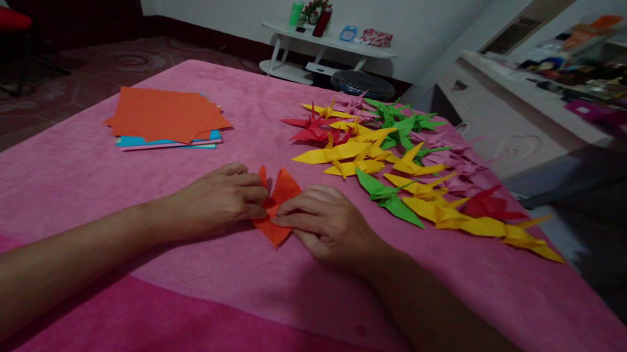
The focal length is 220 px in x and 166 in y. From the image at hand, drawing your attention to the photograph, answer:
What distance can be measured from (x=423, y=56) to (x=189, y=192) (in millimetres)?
2170

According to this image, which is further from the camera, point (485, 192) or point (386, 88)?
point (386, 88)

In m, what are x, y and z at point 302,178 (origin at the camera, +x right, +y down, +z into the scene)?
(-0.020, 0.004, 0.361)

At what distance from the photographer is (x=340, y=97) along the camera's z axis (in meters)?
0.602

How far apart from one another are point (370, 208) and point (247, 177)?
0.682 ft

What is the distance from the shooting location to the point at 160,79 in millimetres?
411

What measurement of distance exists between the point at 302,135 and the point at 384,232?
23.3 centimetres

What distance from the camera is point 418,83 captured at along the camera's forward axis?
1894 millimetres

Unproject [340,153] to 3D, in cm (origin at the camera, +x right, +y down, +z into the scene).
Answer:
(4.3, -5.3, 39.5)

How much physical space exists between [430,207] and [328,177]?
0.159 meters

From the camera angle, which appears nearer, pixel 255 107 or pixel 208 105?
pixel 208 105

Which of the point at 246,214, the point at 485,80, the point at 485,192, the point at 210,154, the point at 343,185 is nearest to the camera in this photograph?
the point at 246,214

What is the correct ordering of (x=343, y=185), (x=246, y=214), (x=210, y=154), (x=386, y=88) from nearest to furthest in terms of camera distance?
1. (x=246, y=214)
2. (x=210, y=154)
3. (x=343, y=185)
4. (x=386, y=88)

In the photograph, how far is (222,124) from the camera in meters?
0.370

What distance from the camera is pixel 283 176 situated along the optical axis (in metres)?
0.285

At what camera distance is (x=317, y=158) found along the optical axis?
392mm

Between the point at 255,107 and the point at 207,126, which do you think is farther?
the point at 255,107

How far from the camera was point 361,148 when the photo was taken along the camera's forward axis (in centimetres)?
40.4

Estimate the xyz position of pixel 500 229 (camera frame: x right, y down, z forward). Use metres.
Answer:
(0.266, 0.098, 0.418)

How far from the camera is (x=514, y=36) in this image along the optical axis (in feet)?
3.527

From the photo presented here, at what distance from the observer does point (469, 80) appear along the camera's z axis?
0.978 m

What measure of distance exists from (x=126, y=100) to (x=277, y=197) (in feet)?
1.200

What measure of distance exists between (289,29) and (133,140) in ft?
5.394
